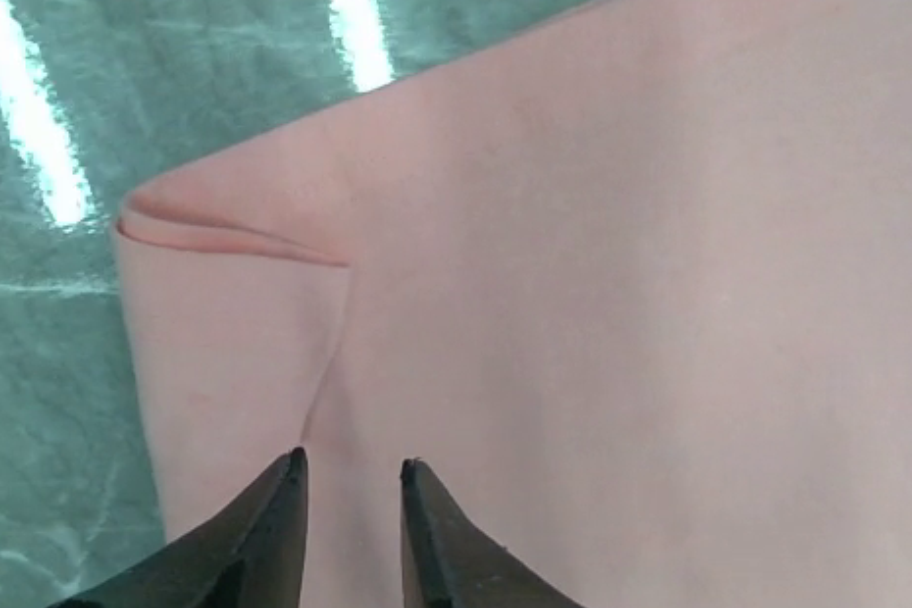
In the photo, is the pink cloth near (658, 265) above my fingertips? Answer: yes
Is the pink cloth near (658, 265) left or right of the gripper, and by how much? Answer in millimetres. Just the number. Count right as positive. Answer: +82
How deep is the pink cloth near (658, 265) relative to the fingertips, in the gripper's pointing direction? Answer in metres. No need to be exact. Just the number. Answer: 0.08
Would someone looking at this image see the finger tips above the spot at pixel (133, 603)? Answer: yes
